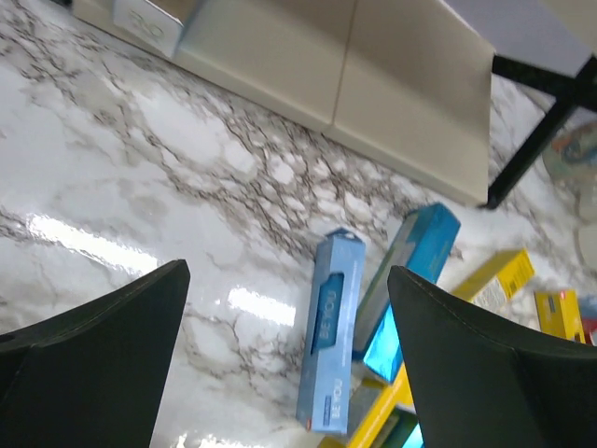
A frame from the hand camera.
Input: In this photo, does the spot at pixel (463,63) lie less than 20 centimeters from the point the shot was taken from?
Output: no
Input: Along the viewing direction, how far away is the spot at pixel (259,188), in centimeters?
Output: 33.8 centimeters
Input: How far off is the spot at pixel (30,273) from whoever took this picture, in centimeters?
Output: 24.7 centimeters
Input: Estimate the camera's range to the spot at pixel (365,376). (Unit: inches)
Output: 12.9 inches
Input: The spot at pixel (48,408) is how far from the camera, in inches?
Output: 2.8 inches
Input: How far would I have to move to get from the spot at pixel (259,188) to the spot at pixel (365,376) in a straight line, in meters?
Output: 0.196 meters
